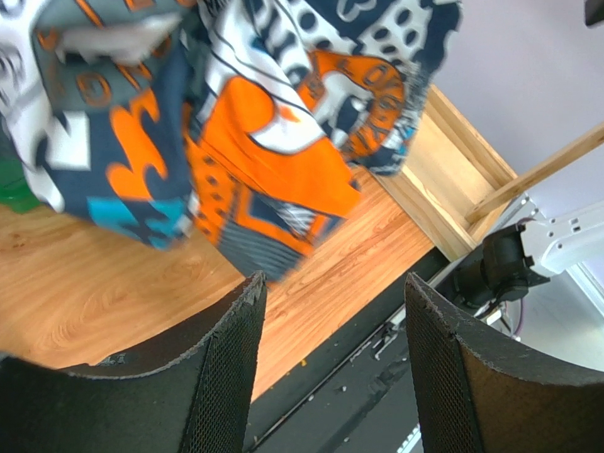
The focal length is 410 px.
Find the depth of pixel 430,391. Reply in plain English.
Pixel 430,391 sits 10.3 centimetres from the camera.
What depth would a depth sensor at the camera report for pixel 372,231? Reply in plain English.
By my estimate, pixel 372,231 is 61.2 centimetres from the camera.
camera to pixel 404,273 distance pls
Reply in plain English.
The camera sees pixel 404,273 at a depth of 60.2 centimetres.
From this vantage point, how far off is pixel 350,259? Reply in plain English.
Pixel 350,259 appears at a camera distance of 57.4 centimetres.
Pixel 596,350 is further than pixel 415,335 by how much? Reply in plain English.
The additional distance from the camera to pixel 596,350, beyond pixel 415,335, is 55.7 centimetres.
